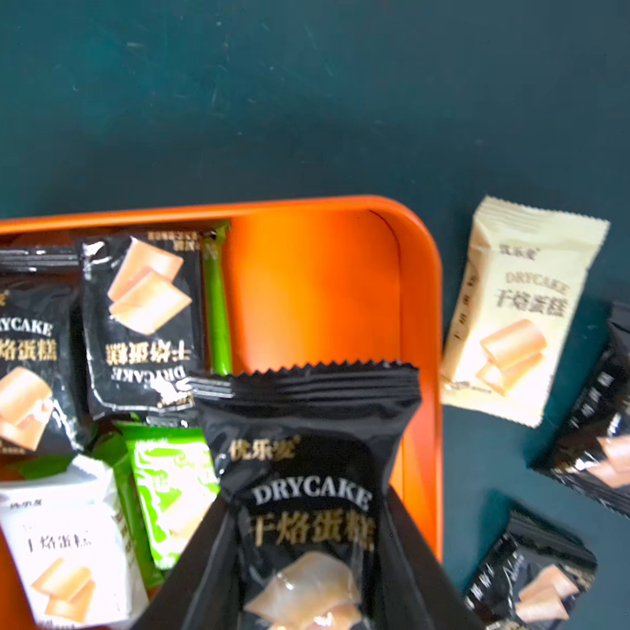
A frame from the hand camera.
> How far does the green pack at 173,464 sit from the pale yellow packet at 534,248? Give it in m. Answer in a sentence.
As the crow flies, the pale yellow packet at 534,248 to the green pack at 173,464 is 0.181 m.
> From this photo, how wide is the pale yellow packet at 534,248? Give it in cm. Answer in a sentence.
A grasp on the pale yellow packet at 534,248 requires a jaw opening of about 4.8 cm.
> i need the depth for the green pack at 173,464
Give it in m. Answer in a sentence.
The green pack at 173,464 has a depth from the camera of 0.163 m.
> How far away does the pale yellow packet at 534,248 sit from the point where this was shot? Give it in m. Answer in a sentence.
The estimated depth of the pale yellow packet at 534,248 from the camera is 0.147 m.
